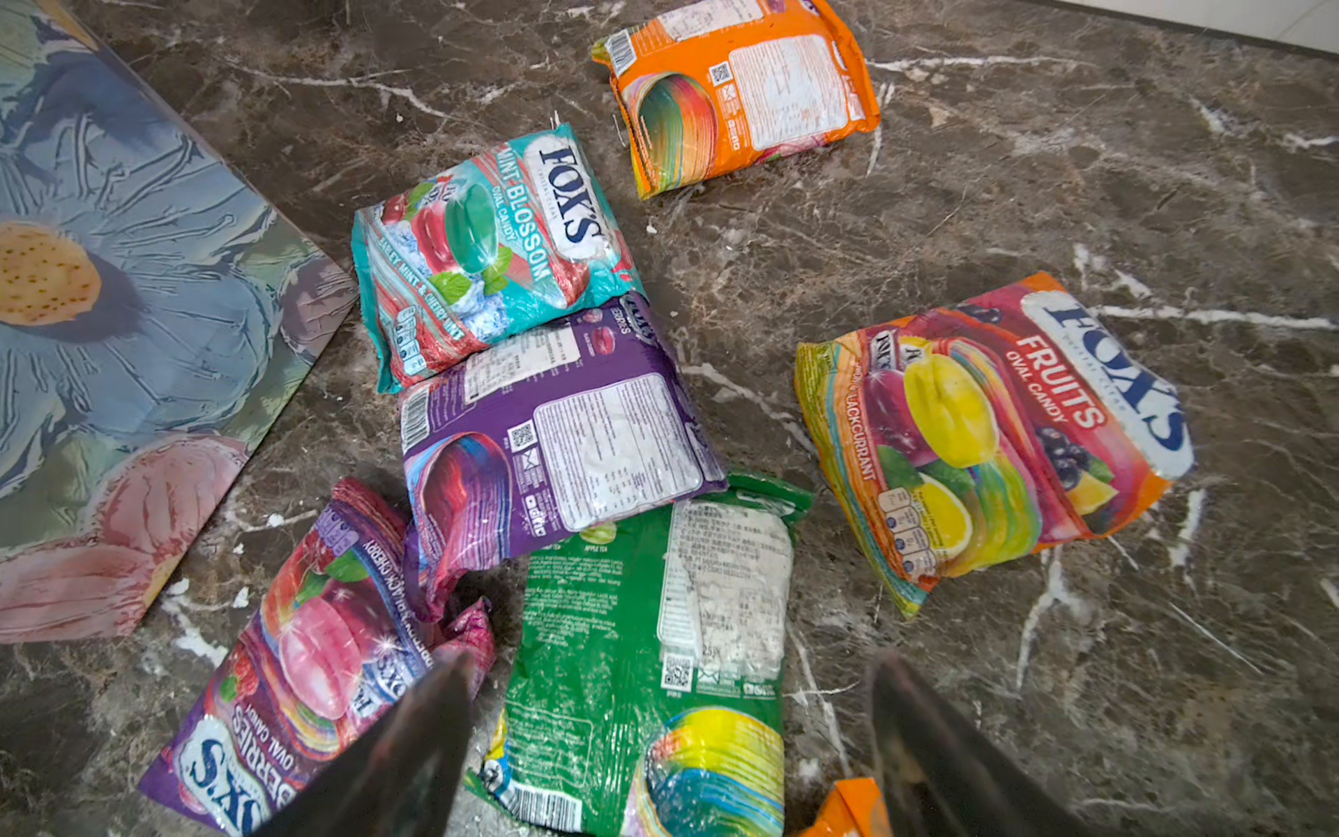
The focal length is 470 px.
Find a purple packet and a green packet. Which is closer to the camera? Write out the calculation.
Purple packet: at (551, 437), depth ≈ 20.4 cm
Green packet: at (639, 725), depth ≈ 18.0 cm
Depths: 18.0 < 20.4
Closer to the camera: green packet
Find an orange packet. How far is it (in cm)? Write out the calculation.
Location: (741, 79)
Opposite edges: (622, 114), (857, 44)
Span in the image = √((857 - 622)² + (114 - 44)²) = 245 px
Actual span ≈ 15.0 cm
Depth = focal length × actual span / span in the image = 470 × 15.0 / 245 = 28.8 cm
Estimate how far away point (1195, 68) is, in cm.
29.0
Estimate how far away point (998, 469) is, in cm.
18.4
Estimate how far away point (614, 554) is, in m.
0.20
